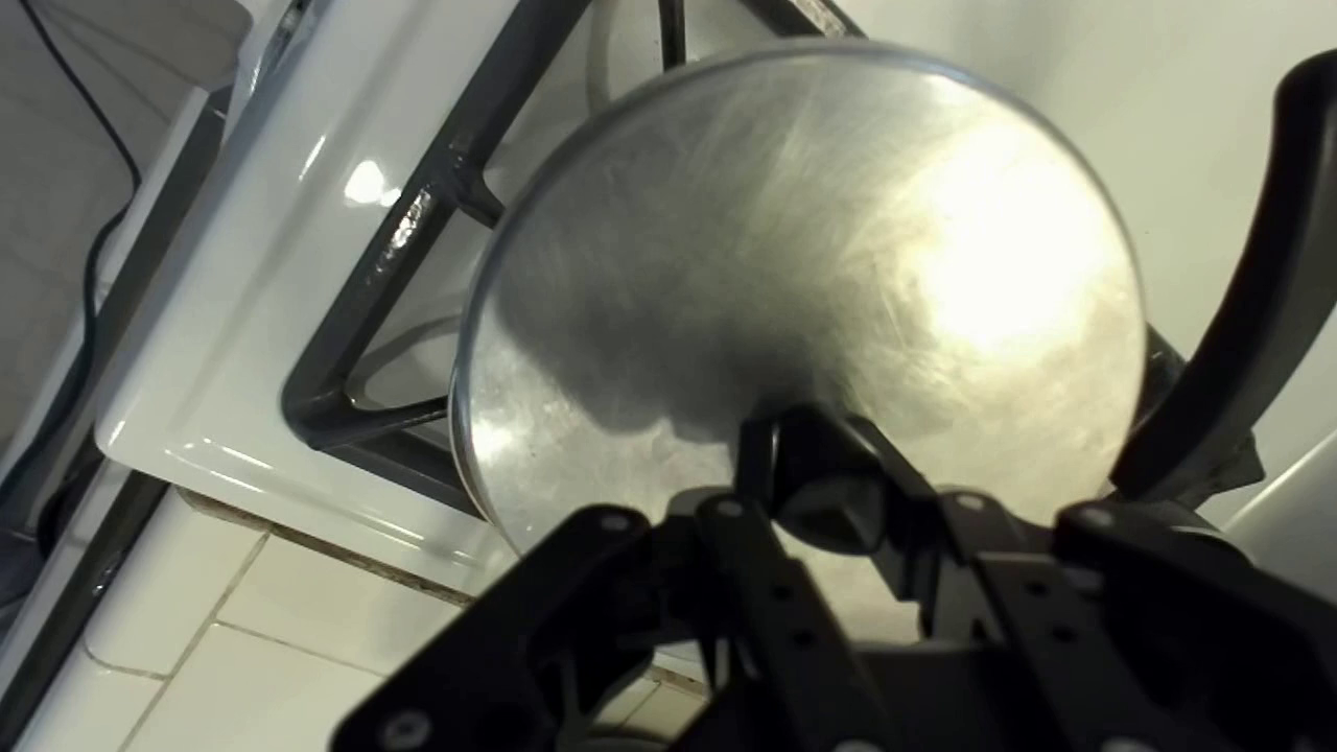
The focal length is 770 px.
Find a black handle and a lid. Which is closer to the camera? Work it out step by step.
Black handle: at (1279, 301), depth ≈ 22.0 cm
Lid: at (819, 228), depth ≈ 15.5 cm
Depths: 15.5 < 22.0
Closer: lid
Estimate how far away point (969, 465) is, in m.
0.179
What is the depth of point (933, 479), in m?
0.180
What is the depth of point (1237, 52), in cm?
32.8
